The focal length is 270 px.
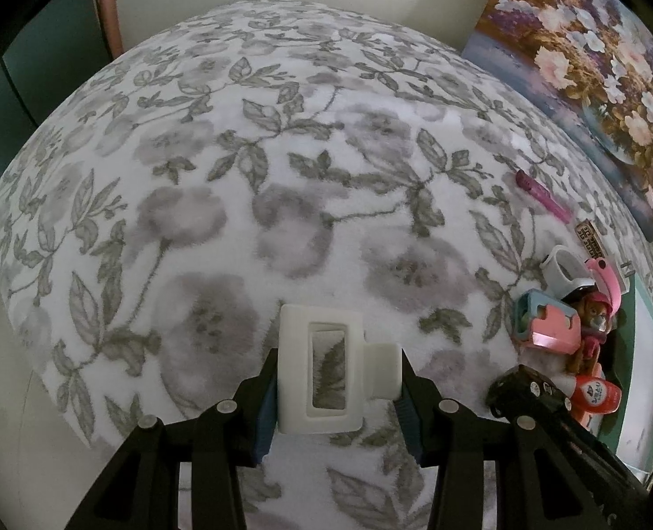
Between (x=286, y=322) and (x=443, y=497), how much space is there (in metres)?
0.080

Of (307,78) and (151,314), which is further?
(307,78)

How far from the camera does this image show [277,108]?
20.1 cm

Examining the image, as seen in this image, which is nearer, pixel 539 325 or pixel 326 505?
pixel 326 505

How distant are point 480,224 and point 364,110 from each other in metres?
0.138

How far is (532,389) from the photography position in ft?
0.333

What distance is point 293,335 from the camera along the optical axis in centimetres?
9.9

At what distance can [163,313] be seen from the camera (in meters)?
0.132

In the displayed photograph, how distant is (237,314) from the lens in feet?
0.453

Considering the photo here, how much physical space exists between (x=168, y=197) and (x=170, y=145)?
0.056 meters

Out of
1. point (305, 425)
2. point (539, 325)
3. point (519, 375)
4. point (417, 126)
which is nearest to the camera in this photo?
point (305, 425)

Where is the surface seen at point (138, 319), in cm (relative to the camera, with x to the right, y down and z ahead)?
(-11.0, 2.9, 12.9)

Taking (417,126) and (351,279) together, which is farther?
(417,126)

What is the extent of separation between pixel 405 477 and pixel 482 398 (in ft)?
0.224

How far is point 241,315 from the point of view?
0.138 m

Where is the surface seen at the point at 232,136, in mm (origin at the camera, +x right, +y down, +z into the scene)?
(-73, -100, 185)

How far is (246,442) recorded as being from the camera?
2.45 inches

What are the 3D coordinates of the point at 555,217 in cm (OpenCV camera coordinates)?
(23.6, -5.6, 20.5)

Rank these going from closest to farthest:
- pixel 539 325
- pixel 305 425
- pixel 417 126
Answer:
1. pixel 305 425
2. pixel 539 325
3. pixel 417 126

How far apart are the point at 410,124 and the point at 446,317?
17.0 centimetres

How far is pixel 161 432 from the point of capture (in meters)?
0.059

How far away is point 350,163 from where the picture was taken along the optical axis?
0.185 meters

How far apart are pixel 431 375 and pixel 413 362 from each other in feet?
0.047
